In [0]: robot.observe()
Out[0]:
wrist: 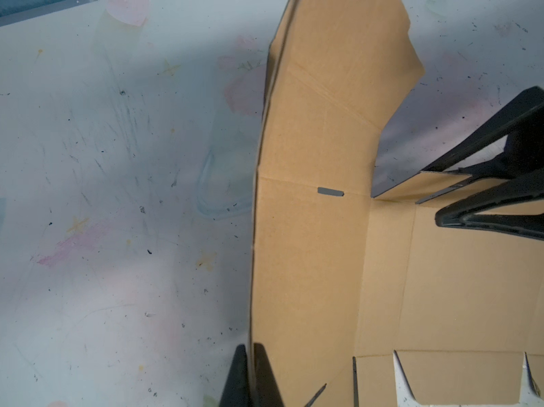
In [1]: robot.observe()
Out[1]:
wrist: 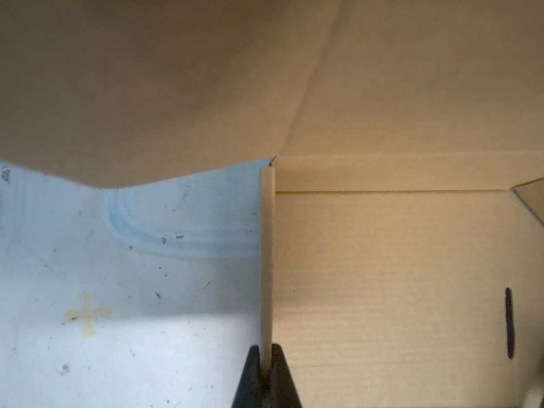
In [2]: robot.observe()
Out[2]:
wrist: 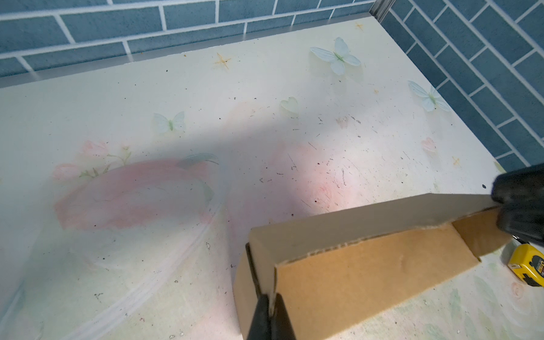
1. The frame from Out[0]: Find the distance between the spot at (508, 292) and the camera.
10.7 inches
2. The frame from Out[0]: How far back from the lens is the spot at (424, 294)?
9.9 inches
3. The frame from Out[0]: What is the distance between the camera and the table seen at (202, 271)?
9.1 inches
